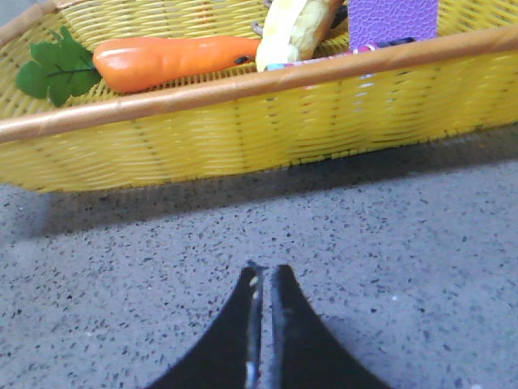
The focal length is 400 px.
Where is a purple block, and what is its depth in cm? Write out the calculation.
Position in the image: (376, 20)
Edges: (349, 23), (436, 23)
Span in pixels = 436 - 349 = 87 px
True span ≈ 5.9 cm
Distance from the camera = focal length · true span / span in pixels = 400 · 5.9 / 87 = 27.1 cm
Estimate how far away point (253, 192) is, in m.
0.220
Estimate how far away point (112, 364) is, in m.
0.149
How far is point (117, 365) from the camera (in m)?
0.148
